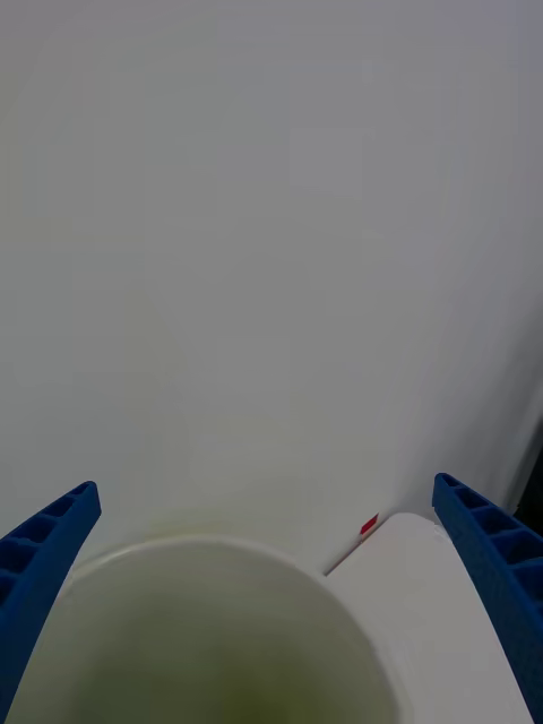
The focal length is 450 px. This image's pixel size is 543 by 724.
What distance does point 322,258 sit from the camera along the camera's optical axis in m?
0.322

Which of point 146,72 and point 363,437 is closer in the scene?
point 146,72

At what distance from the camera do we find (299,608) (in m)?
0.278

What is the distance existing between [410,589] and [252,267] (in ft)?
1.484

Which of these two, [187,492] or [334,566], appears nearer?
[187,492]

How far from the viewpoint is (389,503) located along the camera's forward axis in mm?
582

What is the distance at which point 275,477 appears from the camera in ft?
1.238

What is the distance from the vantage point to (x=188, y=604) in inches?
11.75

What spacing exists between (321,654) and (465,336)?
0.405m

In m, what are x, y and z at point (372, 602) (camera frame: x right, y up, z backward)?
(0.119, -0.276, -0.512)

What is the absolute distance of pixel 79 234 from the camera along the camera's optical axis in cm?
20.0

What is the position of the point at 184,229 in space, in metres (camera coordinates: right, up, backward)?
(-0.045, 0.072, -0.237)

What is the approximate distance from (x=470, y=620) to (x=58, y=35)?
61.8 cm

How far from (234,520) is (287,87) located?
30.6 centimetres

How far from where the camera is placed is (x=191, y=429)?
28.7 cm

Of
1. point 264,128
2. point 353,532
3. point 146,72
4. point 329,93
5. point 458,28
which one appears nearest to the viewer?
point 146,72

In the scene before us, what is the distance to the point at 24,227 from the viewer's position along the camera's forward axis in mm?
184

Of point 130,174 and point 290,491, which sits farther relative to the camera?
point 290,491

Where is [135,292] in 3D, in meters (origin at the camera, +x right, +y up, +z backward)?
(-0.069, 0.037, -0.227)

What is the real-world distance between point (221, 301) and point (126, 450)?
0.104 m

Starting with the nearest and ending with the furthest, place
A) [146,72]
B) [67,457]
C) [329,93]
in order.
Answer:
[146,72] < [67,457] < [329,93]

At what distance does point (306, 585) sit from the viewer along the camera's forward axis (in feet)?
0.896

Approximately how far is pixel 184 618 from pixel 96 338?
0.673ft
